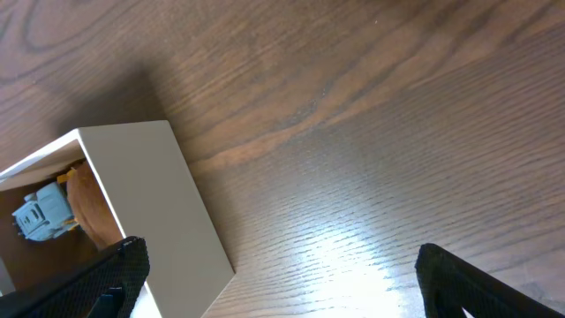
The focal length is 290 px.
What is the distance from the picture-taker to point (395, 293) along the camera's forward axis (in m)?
0.266

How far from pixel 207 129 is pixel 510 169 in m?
0.269

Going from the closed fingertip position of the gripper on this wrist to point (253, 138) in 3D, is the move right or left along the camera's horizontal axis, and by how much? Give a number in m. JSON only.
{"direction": "left", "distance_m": 0.025}

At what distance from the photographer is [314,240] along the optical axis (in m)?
0.282

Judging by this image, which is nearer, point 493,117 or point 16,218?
point 493,117

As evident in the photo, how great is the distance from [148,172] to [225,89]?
0.350 ft

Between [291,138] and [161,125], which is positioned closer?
[291,138]

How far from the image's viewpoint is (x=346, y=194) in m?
0.265

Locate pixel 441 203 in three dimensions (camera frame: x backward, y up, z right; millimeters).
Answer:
(-241, -39, 137)

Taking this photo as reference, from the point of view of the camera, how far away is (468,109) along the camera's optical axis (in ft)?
0.732

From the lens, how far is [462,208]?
0.776ft

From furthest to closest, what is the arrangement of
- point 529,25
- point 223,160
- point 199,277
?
point 223,160
point 199,277
point 529,25

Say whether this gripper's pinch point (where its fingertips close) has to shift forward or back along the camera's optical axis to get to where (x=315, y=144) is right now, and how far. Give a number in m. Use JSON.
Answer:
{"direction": "forward", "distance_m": 0.170}

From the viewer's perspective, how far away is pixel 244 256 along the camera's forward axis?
310mm

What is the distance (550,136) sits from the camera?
0.689 feet

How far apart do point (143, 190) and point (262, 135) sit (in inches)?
4.63

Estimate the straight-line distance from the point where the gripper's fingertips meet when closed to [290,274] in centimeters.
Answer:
22.0

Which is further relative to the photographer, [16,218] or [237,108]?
[16,218]

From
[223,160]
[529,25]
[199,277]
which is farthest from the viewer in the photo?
[223,160]

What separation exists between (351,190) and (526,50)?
6.53 inches

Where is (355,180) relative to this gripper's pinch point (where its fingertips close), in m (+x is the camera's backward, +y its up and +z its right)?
(-0.165, 0.014, 0.069)

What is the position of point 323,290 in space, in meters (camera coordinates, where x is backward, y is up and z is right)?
(-0.288, -0.134, 0.044)

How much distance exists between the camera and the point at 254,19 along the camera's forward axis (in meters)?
0.262

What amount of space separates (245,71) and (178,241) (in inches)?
6.69

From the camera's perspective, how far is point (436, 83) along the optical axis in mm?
227

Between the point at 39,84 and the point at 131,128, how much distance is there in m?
0.204

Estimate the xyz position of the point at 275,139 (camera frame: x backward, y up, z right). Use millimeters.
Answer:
(-276, 18, -4)
